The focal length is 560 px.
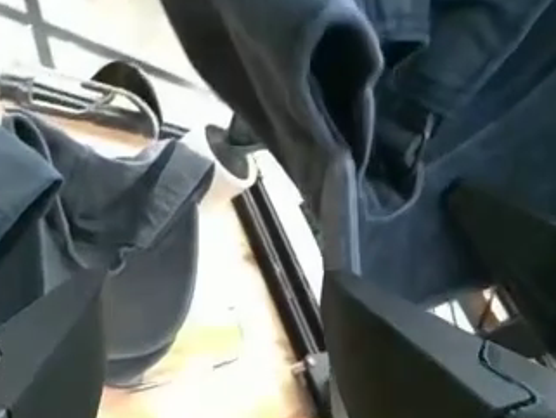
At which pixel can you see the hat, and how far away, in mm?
(432, 75), 222 mm

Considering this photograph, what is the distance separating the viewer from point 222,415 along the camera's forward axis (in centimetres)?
56.0

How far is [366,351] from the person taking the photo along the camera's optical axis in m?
0.092

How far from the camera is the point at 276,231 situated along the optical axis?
33.26 inches

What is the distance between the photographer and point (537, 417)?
0.205 ft

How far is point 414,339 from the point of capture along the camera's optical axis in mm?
81

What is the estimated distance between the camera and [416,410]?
0.259 feet

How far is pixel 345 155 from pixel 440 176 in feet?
0.453

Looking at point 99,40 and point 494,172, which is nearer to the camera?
point 494,172

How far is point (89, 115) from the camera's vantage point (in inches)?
24.29

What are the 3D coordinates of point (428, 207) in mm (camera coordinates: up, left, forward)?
(1, -61, 251)

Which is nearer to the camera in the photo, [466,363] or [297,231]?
[466,363]

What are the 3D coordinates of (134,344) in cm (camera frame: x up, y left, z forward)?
(-10.5, 11.2, 42.4)

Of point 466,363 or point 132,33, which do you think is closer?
point 466,363

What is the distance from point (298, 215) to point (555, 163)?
2.312ft

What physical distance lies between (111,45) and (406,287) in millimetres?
2706

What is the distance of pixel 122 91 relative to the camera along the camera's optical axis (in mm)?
676

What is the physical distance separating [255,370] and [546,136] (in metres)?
0.468
